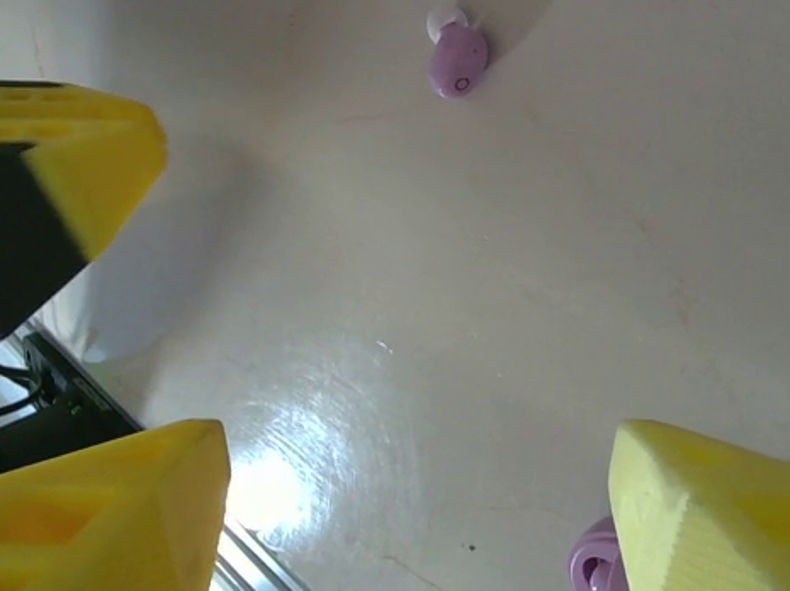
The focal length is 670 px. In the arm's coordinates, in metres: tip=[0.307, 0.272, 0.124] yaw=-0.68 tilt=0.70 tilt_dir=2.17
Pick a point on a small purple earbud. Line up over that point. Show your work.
Small purple earbud: at (461, 53)
Where the gripper would land: (681, 252)
Error right in the image: about -0.064 m
Error up in the image: about 0.050 m
Image right, in the arm's axes = (cos(yaw), sin(yaw)) = (cos(-0.68), sin(-0.68)) = (0.778, -0.629)
Image up, in the arm's axes = (-sin(yaw), cos(yaw)) = (0.629, 0.778)
Move = error right * image right + error up * image up = -0.064 * (0.778, -0.629) + 0.050 * (0.629, 0.778) = (-0.018, 0.079) m
Goal = tip + move = (0.307, 0.272) + (-0.018, 0.079) = (0.289, 0.351) m
Distance to move = sqrt((-0.018)^2 + 0.079^2) = 0.081 m
Lined up before the move (within 0.02 m)? 0.081 >= 0.02, so no
